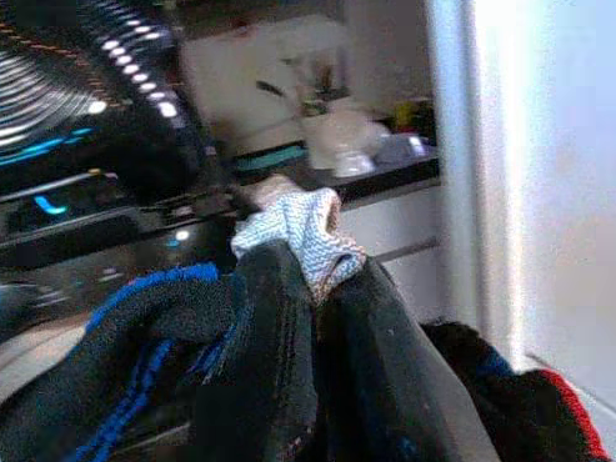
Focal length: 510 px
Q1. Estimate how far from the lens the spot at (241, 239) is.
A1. Roughly 10.3 cm from the viewpoint.

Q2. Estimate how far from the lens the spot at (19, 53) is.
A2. Roughly 58.2 cm from the viewpoint.

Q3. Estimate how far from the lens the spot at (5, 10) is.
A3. Roughly 56.5 cm from the viewpoint.

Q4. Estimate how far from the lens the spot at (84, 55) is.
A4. Roughly 60.8 cm from the viewpoint.

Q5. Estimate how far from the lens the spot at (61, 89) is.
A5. Roughly 60.6 cm from the viewpoint.

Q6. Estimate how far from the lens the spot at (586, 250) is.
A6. Roughly 25.2 cm from the viewpoint.

